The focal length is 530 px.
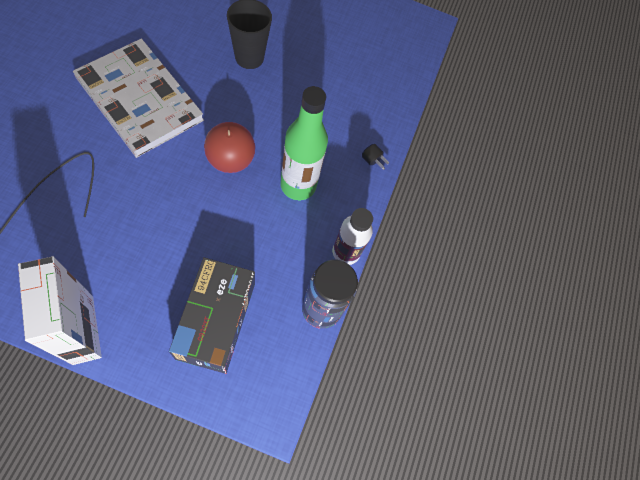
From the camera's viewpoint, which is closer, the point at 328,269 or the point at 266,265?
the point at 328,269

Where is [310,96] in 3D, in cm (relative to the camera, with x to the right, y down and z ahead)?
(-1.2, -17.8, 65.2)

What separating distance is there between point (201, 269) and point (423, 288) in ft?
4.023

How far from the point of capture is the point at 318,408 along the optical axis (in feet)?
5.349

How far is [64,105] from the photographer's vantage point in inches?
34.14

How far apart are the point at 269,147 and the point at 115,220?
0.273 m

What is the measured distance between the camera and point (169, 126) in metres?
0.855

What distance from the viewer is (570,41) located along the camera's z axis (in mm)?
2362

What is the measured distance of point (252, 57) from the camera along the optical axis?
35.77 inches

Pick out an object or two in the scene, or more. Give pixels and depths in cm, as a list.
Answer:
- box (213, 315): 70.1 cm
- book (138, 97): 86.8 cm
- bottle (305, 147): 71.7 cm

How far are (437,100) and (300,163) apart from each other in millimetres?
1554

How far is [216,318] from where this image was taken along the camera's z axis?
0.700 m

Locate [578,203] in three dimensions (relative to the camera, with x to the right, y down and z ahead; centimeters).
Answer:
(100.3, -14.2, 203.8)

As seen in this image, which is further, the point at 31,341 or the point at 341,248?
the point at 341,248

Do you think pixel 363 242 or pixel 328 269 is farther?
pixel 363 242

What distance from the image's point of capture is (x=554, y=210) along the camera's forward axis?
6.601 ft

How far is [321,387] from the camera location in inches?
65.17

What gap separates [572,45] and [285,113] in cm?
197.9
